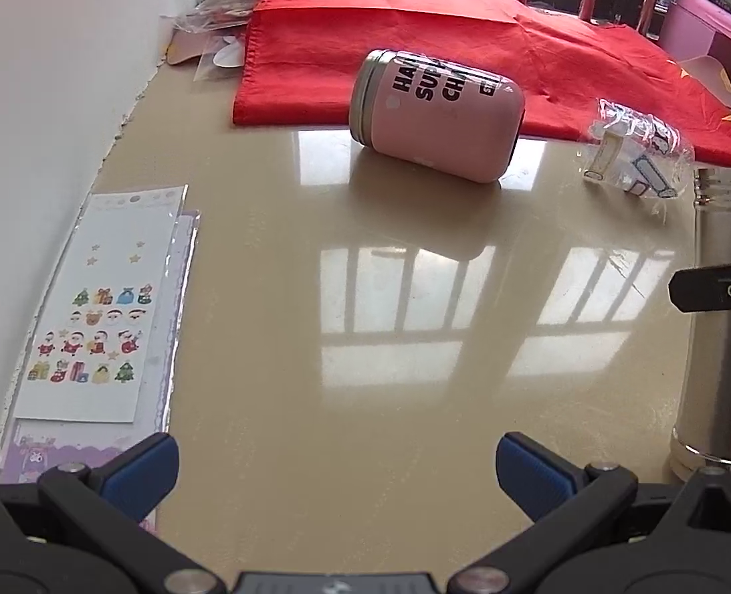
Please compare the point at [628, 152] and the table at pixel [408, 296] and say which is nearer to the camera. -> Looks like the table at pixel [408, 296].
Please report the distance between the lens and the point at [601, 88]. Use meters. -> About 0.508 meters.
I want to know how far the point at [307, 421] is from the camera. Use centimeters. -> Its depth is about 23.5 centimeters.
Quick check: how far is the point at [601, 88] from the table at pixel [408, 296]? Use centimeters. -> 41.5 centimeters
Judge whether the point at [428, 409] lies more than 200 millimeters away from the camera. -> yes
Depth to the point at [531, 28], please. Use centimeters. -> Depth: 53.5 centimeters.
